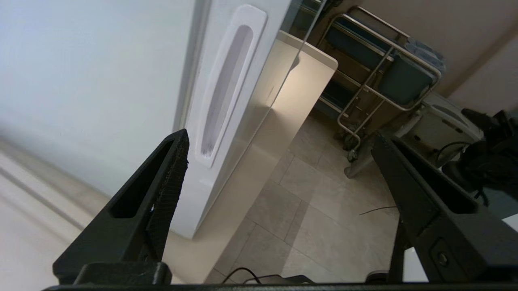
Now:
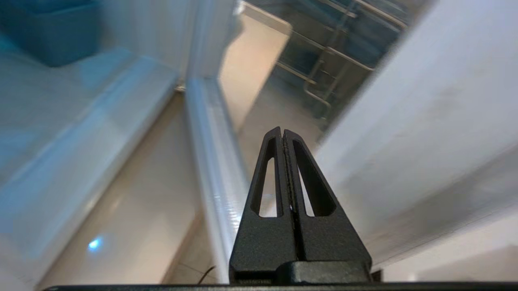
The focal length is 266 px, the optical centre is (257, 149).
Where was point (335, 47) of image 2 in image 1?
[371, 86]
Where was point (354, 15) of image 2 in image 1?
[392, 59]
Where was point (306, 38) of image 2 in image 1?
[345, 74]
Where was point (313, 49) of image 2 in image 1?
[350, 85]
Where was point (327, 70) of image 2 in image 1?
[361, 106]
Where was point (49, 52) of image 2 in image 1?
hidden
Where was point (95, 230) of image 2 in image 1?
hidden
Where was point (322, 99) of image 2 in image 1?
[354, 132]
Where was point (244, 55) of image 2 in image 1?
[297, 81]
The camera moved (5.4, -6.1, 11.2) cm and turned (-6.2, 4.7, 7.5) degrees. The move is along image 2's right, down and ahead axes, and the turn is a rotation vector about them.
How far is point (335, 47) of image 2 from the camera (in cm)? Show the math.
In image 1: (371, 86)
Lens distortion: small
Corrected for the turn = (371, 86) rotated by (6.2, -4.7, -7.5) degrees = (338, 44)
Disparity in x = 338 - 335 = 3 px, too small to triangulate
Depth ≈ 153.3 cm
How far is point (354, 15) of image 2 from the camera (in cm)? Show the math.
In image 1: (392, 59)
Lens distortion: small
Corrected for the turn = (392, 59) rotated by (6.2, -4.7, -7.5) degrees = (356, 14)
Disparity in x = 356 - 354 = 2 px, too small to triangulate
Depth ≈ 136.8 cm
